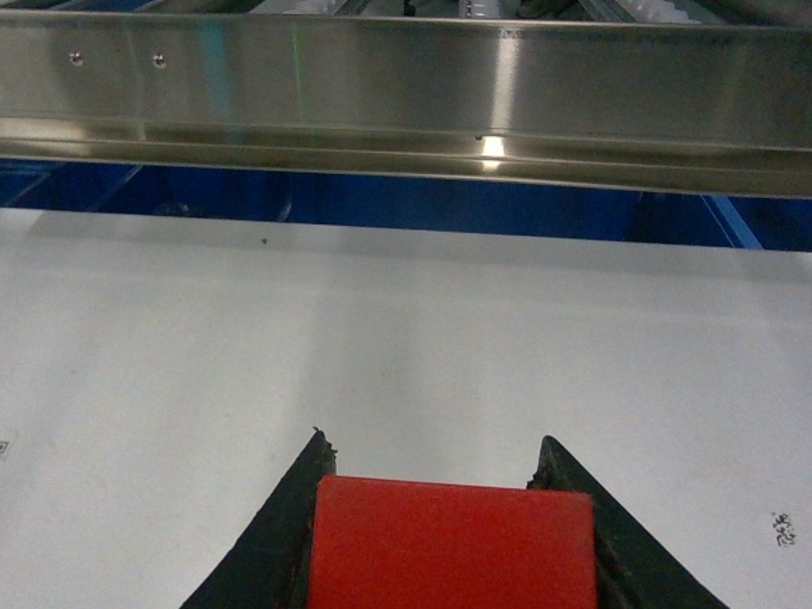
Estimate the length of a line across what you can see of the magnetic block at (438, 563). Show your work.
Real span ≈ 3.8 cm
Edges: (312, 563), (593, 563)
Span in pixels = 593 - 312 = 281 px
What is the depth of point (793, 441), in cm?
33.9
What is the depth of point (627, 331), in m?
0.397
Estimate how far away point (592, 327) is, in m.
0.399
